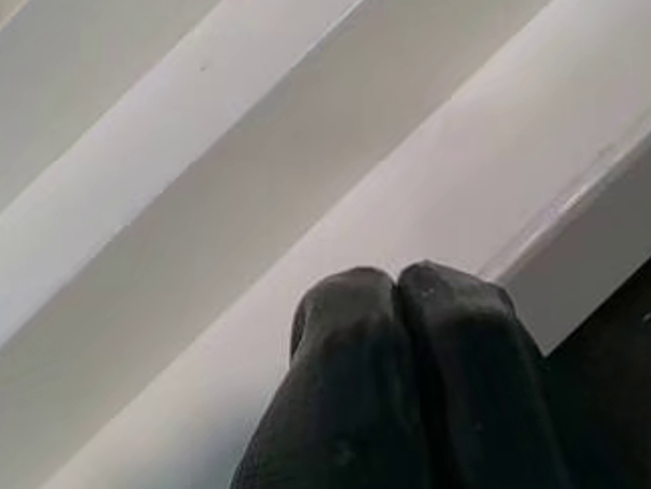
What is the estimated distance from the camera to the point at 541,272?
0.352ft

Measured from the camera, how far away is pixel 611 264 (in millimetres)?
111

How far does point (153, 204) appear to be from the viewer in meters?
0.120

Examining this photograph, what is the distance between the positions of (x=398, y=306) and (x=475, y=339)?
1.6cm

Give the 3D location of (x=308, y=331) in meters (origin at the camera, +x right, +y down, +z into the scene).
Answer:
(-0.002, 0.008, 0.079)

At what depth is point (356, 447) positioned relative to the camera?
2.61 inches

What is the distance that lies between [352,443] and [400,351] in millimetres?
12

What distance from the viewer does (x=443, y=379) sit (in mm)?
64

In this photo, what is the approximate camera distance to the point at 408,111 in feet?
0.414

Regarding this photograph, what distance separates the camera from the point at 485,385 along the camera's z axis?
62 millimetres

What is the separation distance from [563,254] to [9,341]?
0.256 feet

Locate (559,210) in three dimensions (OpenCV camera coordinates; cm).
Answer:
(3.1, -0.4, 10.6)

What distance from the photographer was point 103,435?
125 millimetres

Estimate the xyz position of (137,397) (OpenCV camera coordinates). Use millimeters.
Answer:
(-29, 24, 126)

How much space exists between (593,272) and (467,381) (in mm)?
54

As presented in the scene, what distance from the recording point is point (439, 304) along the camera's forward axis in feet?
0.229
